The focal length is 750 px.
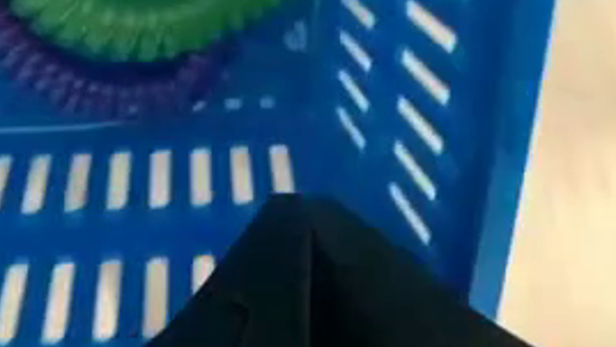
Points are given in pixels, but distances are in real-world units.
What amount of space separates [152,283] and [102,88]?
0.113 feet

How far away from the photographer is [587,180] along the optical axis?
15.8 cm

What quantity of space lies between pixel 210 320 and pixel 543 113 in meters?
0.100

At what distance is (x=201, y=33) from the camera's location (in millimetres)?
119

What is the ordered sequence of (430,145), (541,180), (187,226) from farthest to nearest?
(541,180), (187,226), (430,145)

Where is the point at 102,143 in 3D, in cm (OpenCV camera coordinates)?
(-3.8, -0.6, 13.6)

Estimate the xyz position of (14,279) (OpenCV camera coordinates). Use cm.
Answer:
(-4.8, 1.7, 12.1)

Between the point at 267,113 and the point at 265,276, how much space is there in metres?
0.065

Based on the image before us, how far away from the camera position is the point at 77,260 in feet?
0.406

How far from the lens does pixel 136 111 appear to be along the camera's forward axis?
0.434ft

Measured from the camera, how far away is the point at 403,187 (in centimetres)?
11.7

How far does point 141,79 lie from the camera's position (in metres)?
0.127

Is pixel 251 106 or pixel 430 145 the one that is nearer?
pixel 430 145

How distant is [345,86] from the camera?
128 millimetres

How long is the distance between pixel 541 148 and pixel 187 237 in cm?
7.3

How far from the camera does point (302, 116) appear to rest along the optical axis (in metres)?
0.139

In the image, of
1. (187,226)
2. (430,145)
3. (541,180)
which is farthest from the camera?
(541,180)

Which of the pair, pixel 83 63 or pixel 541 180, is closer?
pixel 83 63

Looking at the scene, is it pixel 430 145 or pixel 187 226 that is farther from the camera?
pixel 187 226

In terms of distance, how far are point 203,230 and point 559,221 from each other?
0.079m

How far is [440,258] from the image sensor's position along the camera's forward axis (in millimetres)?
110

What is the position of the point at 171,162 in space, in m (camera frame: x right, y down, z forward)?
(-0.025, -0.002, 0.135)
